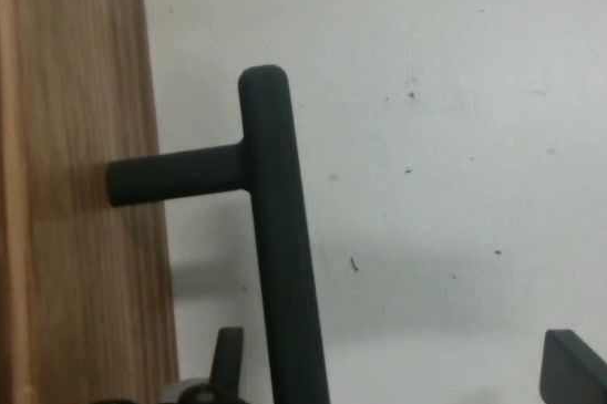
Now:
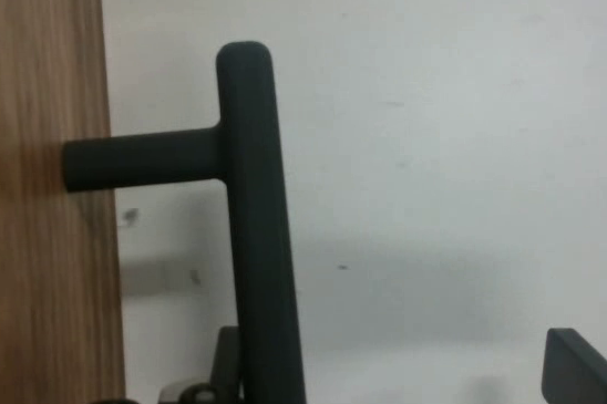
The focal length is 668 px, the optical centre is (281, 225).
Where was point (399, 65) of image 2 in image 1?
[543, 55]
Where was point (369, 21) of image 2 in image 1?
[510, 14]
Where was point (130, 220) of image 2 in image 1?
hidden
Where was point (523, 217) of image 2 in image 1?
out of view
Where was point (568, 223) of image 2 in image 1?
out of view
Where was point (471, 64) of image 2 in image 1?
out of view
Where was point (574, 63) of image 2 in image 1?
out of view
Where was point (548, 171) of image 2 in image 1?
out of view
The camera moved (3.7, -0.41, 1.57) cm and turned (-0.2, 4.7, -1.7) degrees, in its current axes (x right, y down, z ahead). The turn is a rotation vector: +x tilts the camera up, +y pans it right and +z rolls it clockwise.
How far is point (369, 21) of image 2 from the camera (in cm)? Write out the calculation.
In image 1: (510, 14)
Lens distortion: small
With the camera's turn undone = (510, 14) rotated by (0.2, -4.7, 1.7) degrees = (457, 23)
Parallax in x = 457 - 369 = 88 px
Pixels from centre = 457 - 281 = 176 px
Depth = (focal length × move right - pixels from centre × move ahead) / parallax = (668 × 3.7 - 176 × 1.57) / 88 = (2471.6 - 276.32) / 88 = 2195.28 / 88 = 24.9 cm
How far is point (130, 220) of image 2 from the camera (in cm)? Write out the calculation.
In image 1: hidden, so can't triangulate
Depth by eye ≈ 24.7 cm
